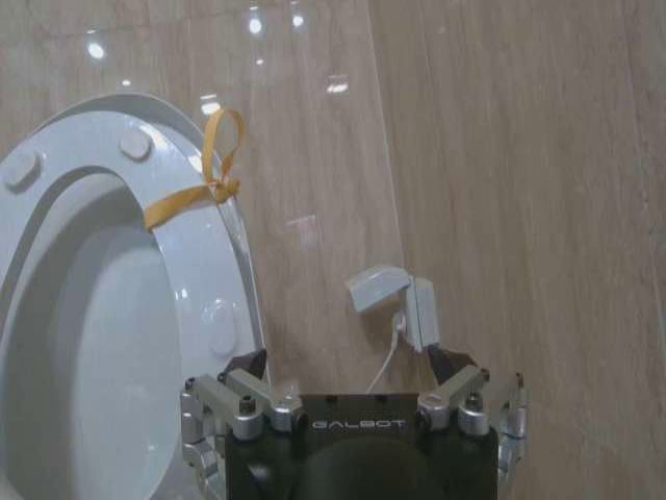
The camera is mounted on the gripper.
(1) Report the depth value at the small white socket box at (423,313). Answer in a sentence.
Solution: The estimated depth of the small white socket box at (423,313) from the camera is 624 millimetres.
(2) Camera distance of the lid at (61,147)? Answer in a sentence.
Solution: The camera is separated from the lid at (61,147) by 403 millimetres.
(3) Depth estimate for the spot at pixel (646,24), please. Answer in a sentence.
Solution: The camera sees the spot at pixel (646,24) at a depth of 227 millimetres.
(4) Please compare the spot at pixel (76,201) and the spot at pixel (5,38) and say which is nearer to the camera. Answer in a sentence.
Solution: Between the spot at pixel (76,201) and the spot at pixel (5,38), the one closer to the camera is the spot at pixel (76,201).
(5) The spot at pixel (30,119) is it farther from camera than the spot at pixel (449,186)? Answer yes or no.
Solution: Yes
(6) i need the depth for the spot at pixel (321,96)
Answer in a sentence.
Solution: Measured from the camera, the spot at pixel (321,96) is 744 millimetres away.
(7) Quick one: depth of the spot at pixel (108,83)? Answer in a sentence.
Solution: The distance from the camera to the spot at pixel (108,83) comes out to 701 millimetres.
